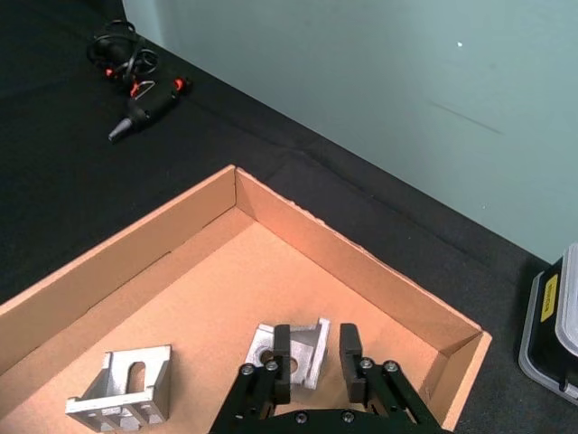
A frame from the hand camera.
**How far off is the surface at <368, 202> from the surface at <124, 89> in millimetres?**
289 mm

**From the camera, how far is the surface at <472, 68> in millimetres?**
485 mm

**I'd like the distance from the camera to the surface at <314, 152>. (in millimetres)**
348 mm

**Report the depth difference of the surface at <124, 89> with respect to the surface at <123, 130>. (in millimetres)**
59 mm

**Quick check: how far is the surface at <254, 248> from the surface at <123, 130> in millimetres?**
176 mm

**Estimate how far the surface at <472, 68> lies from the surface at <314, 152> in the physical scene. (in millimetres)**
301 mm

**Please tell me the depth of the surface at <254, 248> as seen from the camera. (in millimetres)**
264 mm

